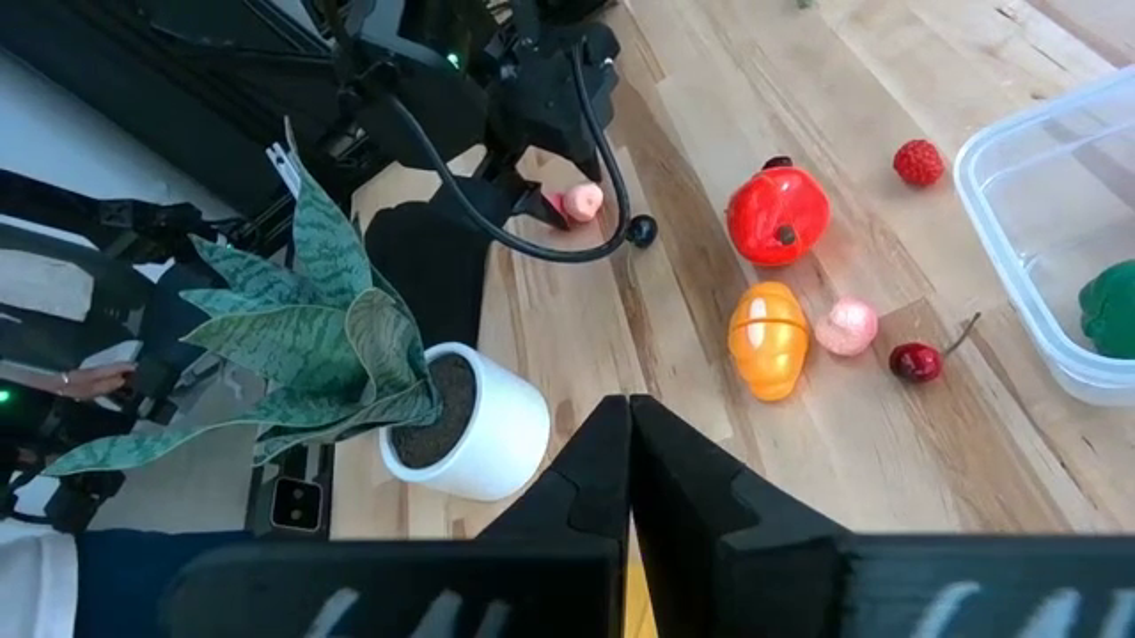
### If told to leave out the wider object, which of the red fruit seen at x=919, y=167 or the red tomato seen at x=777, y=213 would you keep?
The red fruit

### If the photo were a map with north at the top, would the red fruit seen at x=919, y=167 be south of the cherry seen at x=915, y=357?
No

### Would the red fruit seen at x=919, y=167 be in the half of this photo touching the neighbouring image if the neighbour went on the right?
Yes

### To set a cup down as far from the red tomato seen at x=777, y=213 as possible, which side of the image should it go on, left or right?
Left

